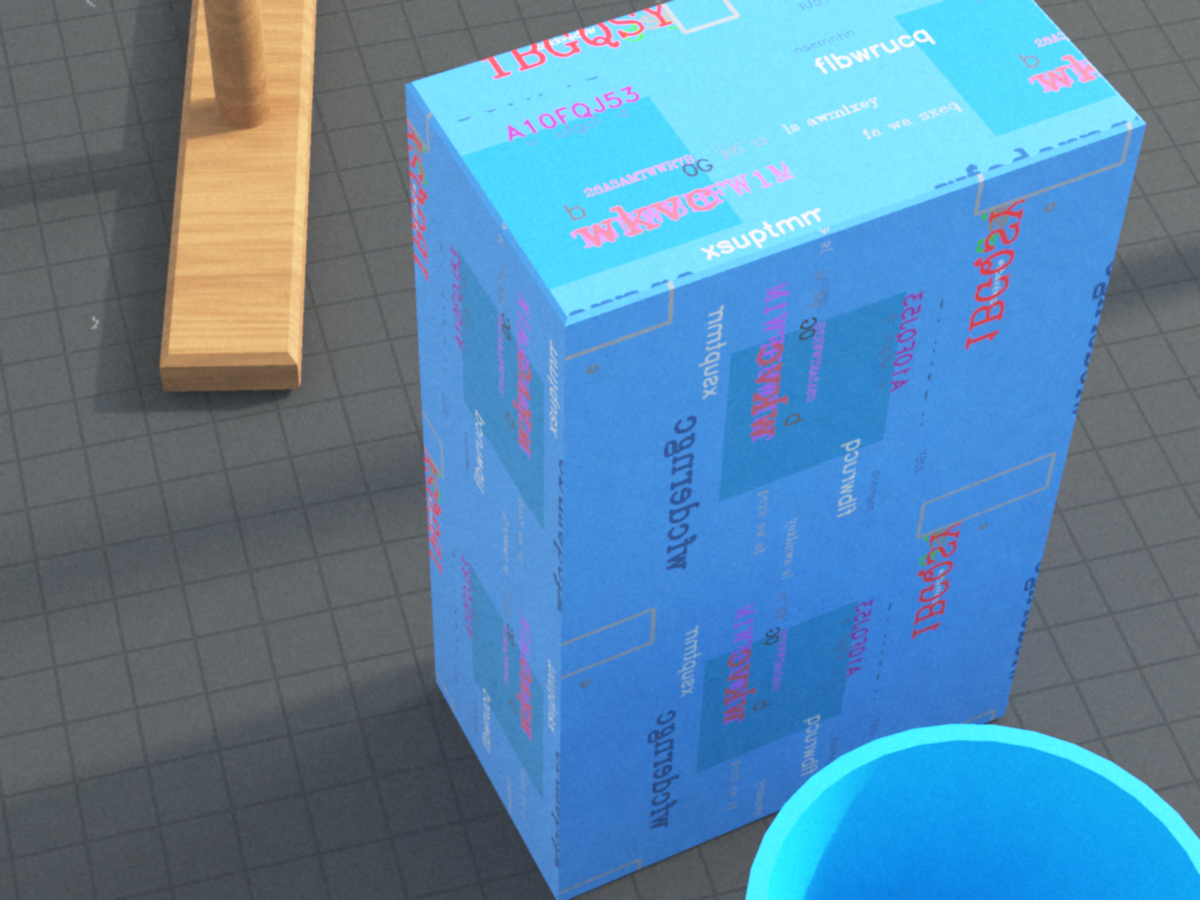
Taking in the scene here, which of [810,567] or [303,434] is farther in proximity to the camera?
[303,434]

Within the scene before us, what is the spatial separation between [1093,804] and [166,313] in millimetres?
255

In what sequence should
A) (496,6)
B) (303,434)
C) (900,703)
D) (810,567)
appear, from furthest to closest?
1. (496,6)
2. (303,434)
3. (900,703)
4. (810,567)

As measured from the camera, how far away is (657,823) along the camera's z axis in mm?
488

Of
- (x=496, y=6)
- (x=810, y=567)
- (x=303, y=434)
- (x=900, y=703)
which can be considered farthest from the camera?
(x=496, y=6)

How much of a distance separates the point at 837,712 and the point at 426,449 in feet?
0.306

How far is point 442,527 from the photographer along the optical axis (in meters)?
0.477

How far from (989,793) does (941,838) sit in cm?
1.3

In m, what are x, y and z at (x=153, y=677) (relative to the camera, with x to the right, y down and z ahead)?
(-0.090, 0.046, 0.526)

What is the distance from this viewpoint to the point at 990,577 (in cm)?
48.0

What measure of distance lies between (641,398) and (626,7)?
292mm

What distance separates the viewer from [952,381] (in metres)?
0.427

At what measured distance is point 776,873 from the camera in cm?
39.9

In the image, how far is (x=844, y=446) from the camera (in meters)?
0.426

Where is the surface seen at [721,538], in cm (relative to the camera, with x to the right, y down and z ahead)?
(2.0, 1.5, 42.9)

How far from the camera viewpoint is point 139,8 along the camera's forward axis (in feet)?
2.164

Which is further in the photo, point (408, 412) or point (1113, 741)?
point (408, 412)

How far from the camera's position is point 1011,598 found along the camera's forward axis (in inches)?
19.26

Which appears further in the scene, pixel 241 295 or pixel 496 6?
pixel 496 6

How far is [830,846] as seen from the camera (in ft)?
1.364

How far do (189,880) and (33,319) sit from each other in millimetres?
154

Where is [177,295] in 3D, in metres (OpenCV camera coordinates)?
(-0.094, -0.034, 0.578)

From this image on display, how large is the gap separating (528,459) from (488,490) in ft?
0.098
